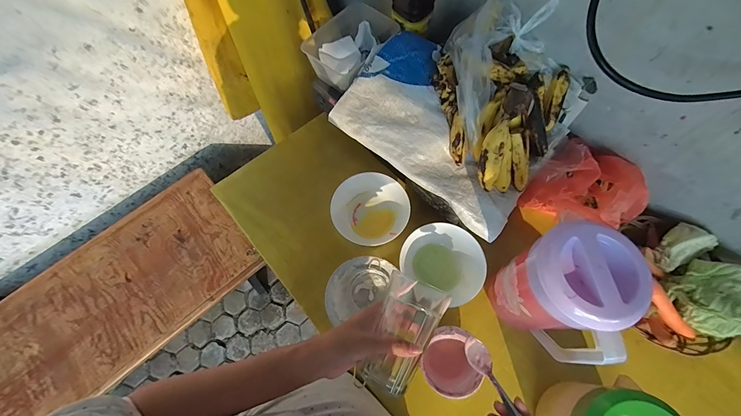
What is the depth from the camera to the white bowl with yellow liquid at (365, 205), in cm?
62.0
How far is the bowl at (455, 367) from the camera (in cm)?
51.1
